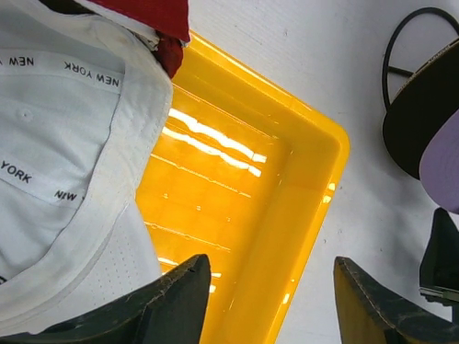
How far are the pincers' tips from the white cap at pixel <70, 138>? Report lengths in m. 0.165 meters.
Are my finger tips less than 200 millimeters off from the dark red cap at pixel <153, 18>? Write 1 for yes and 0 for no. 1
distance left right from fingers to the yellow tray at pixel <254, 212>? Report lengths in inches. Left by 0.8 inches.
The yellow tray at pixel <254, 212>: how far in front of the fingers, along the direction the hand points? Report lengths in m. 0.129 meters.
